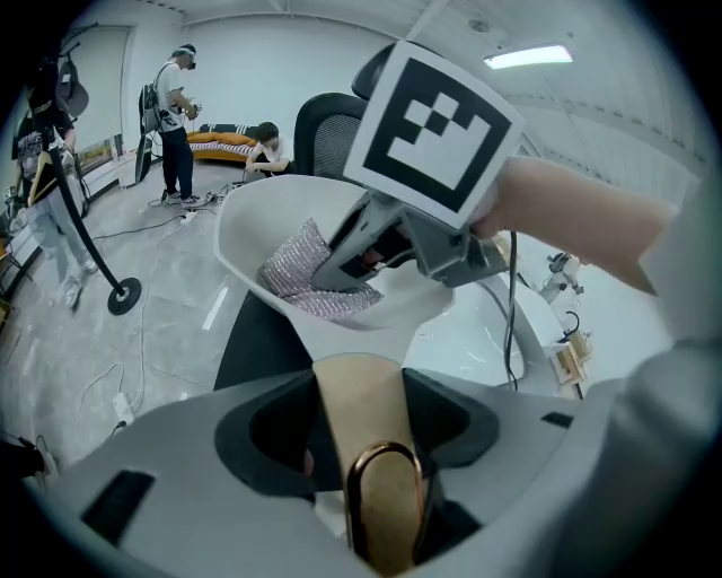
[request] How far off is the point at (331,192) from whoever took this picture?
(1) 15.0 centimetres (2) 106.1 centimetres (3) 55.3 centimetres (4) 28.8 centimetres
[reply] 4
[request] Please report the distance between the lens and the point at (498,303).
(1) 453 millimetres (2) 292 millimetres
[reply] 1
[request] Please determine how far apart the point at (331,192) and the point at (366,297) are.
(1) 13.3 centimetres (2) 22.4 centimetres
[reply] 2
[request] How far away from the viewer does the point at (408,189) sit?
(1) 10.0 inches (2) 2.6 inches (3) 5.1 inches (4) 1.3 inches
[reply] 2
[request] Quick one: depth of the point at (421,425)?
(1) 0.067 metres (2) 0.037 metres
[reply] 1
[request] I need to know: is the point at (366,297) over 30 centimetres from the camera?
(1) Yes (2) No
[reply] 2
